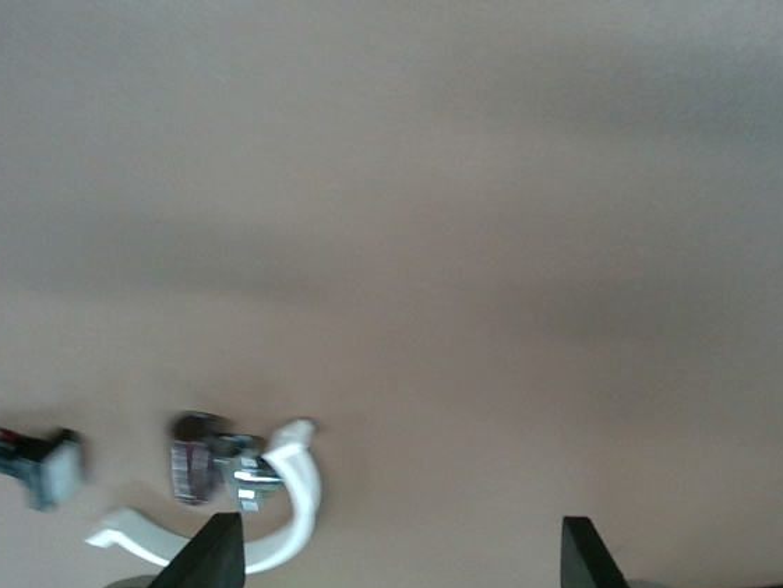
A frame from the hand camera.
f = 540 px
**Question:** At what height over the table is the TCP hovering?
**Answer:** The tips are 176 millimeters up.

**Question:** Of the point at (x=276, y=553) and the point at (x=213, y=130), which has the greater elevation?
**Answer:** It's the point at (x=276, y=553).

